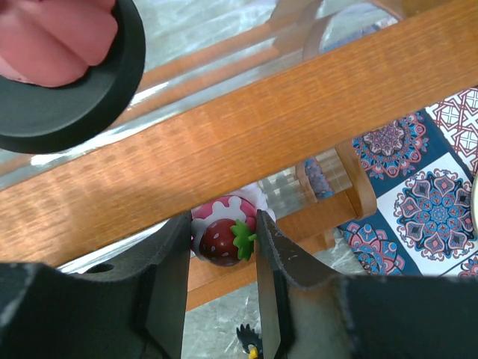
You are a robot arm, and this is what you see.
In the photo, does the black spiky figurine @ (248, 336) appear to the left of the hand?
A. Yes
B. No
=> B
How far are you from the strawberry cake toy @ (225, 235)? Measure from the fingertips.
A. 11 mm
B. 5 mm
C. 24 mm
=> C
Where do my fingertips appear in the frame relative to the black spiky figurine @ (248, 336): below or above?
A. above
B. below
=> A
